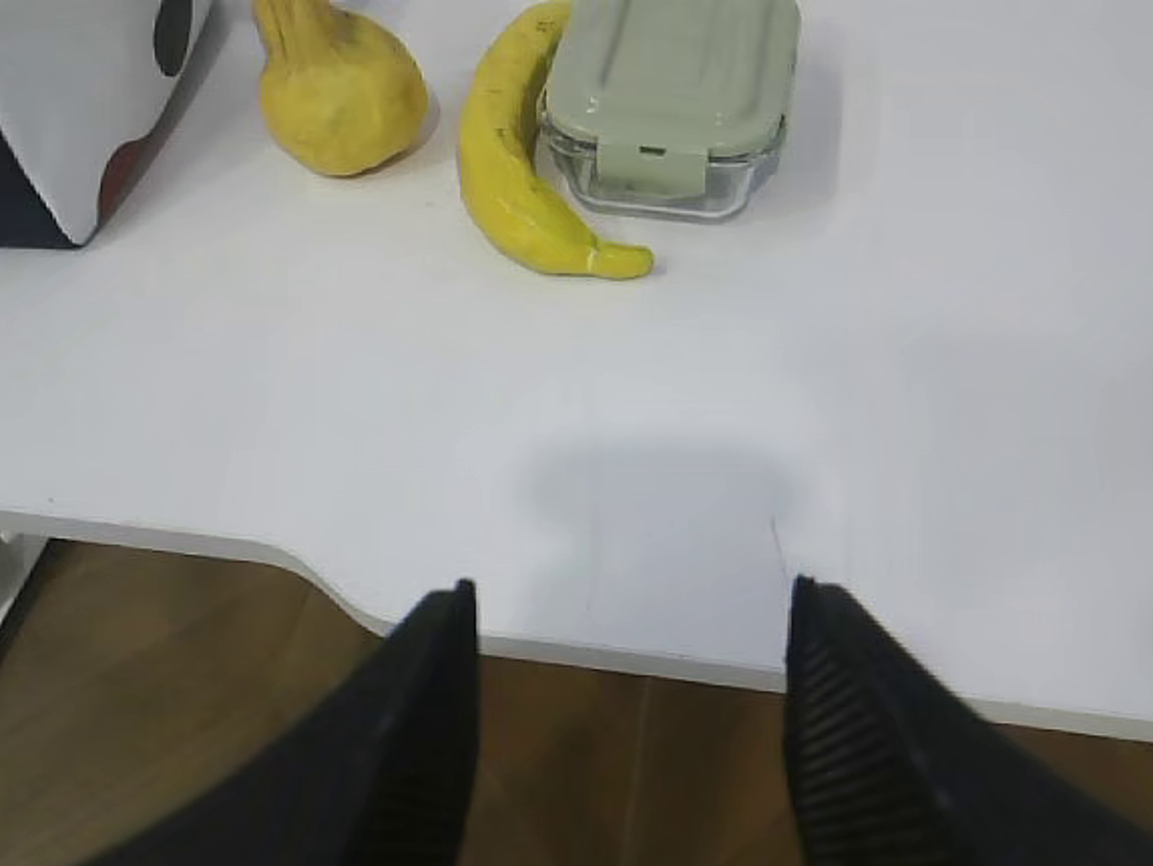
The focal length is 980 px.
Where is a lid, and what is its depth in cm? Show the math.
Pixel: (671, 85)
Opposite edges: (545, 98), (788, 98)
Size in the image = 788 − 545 = 243 px
Real size ≈ 10.1 cm
Depth = focal length × real size / size in the image = 980 × 10.1 / 243 = 40.7 cm
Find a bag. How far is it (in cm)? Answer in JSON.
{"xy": [87, 71], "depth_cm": 41.4}
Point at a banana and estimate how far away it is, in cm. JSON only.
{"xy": [521, 211], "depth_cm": 41.4}
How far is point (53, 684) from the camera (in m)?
1.133
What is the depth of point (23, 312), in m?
0.411
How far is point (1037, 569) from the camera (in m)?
0.352
